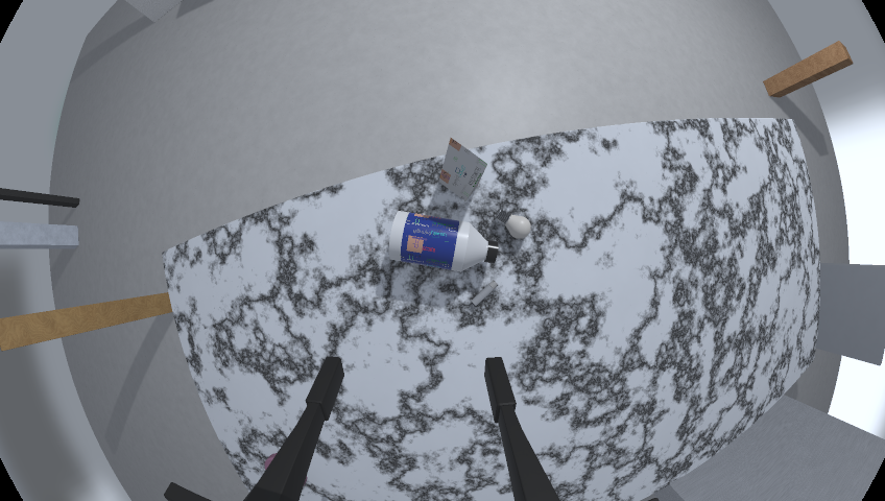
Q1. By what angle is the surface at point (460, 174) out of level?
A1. 77°.

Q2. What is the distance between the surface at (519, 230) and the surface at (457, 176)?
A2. 10.9 cm.

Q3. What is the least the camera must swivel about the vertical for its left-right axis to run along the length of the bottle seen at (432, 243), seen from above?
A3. 10°.

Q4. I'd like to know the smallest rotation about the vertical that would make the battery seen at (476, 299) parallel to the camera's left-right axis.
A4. 43°.

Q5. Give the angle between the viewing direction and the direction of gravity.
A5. 1°.

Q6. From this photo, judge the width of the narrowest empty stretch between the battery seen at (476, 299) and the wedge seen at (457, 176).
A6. 11.9 cm.

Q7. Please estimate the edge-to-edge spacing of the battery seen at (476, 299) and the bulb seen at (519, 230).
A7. 6.7 cm.

